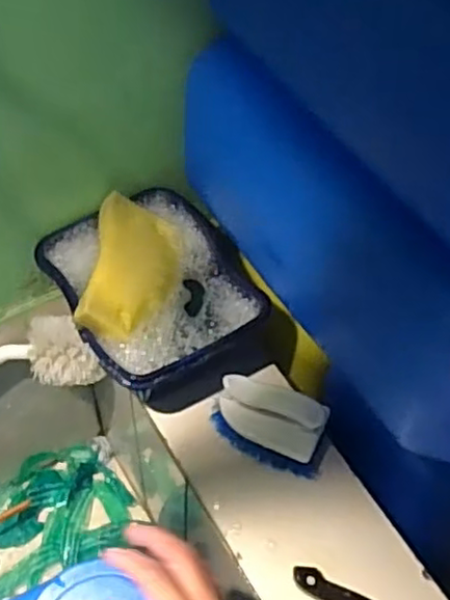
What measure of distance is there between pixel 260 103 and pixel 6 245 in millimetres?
298

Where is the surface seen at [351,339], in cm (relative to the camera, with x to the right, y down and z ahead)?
(9.9, 3.2, 55.6)

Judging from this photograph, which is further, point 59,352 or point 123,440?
point 123,440

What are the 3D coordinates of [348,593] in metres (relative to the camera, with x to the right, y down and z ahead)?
(0.100, 0.238, 0.561)

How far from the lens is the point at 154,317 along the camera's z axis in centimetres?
64.0

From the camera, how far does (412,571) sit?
0.58m

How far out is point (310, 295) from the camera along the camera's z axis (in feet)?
1.90

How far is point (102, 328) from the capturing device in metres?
0.61

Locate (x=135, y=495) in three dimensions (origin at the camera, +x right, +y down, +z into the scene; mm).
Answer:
(-130, 285, 992)

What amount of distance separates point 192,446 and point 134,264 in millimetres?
180

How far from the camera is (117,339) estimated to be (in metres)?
0.61

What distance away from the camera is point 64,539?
0.94 m

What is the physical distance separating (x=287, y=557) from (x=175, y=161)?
1.279 ft

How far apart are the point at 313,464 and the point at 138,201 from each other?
31.2 centimetres

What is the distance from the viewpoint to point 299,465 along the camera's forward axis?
0.62m

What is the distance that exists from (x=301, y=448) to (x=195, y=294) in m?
0.17

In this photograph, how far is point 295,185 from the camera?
553mm

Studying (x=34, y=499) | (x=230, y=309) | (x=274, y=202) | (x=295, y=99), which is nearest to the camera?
(x=295, y=99)

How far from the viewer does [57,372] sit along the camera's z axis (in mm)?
714

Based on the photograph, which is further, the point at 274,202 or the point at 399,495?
the point at 399,495

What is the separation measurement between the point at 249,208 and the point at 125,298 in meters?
0.14

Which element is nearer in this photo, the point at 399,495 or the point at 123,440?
the point at 399,495

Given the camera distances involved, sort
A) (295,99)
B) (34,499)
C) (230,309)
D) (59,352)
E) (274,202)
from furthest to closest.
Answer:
1. (34,499)
2. (59,352)
3. (230,309)
4. (274,202)
5. (295,99)
